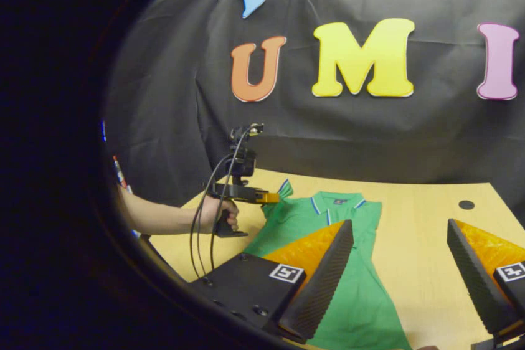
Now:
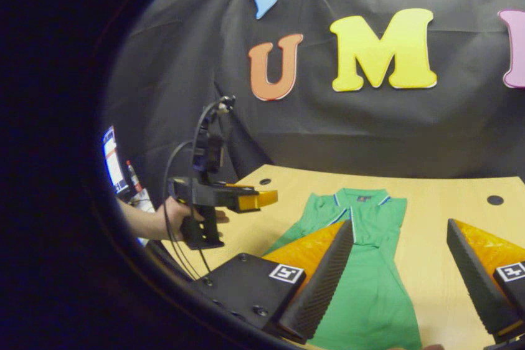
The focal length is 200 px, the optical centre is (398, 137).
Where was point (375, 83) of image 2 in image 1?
[353, 90]
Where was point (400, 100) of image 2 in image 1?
[377, 107]
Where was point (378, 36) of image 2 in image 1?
[360, 44]
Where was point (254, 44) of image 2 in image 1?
[237, 44]
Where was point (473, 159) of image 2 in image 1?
[445, 165]
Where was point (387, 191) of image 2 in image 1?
[362, 195]
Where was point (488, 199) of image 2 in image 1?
[460, 204]
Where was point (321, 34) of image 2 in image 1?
[305, 38]
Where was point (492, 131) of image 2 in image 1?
[464, 139]
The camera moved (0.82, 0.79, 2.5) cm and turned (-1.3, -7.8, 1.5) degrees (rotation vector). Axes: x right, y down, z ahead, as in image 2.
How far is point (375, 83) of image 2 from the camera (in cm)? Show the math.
Same point in image 1: (353, 90)
Lens distortion: too large to triangulate
Depth ~ 62.1 cm
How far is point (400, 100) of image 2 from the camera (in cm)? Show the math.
Same point in image 1: (377, 107)
Lens distortion: too large to triangulate
Depth ~ 62.1 cm
